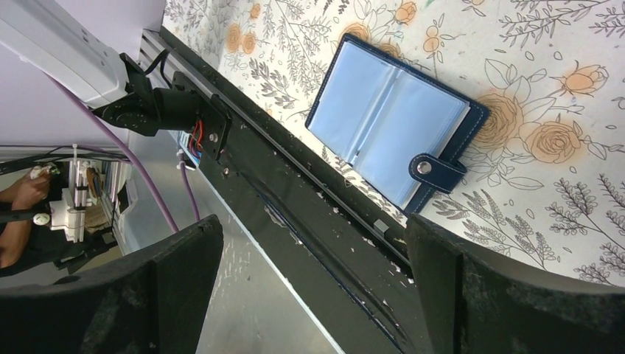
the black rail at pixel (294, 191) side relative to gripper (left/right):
Left.
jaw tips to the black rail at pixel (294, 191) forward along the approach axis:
6 inches.
